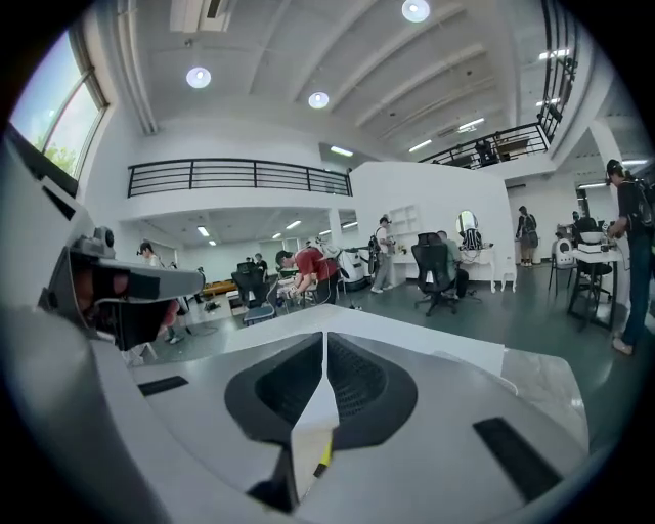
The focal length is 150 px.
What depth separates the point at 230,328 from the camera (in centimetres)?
234.6

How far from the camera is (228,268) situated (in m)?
5.744

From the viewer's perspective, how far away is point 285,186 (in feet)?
11.871

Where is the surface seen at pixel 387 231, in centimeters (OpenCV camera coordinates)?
(146.4, -68.2, 365.7)

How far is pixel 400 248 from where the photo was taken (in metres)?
3.432

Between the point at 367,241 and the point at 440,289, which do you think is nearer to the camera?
the point at 440,289

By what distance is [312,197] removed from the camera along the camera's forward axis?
379.2cm

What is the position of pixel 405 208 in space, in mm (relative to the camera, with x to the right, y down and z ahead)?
(1752, -1155, 3187)

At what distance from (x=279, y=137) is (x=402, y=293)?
4.864 m

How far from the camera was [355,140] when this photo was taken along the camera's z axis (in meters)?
4.767

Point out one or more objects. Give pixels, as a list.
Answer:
- yellow screwdriver (323, 450)

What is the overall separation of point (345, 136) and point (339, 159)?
116.2 cm

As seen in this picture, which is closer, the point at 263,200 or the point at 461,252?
the point at 461,252

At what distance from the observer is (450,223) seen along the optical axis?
2.545 meters

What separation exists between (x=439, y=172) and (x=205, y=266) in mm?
7860

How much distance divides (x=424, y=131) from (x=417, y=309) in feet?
21.947

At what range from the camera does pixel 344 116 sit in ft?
13.923

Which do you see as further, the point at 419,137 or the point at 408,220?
the point at 419,137
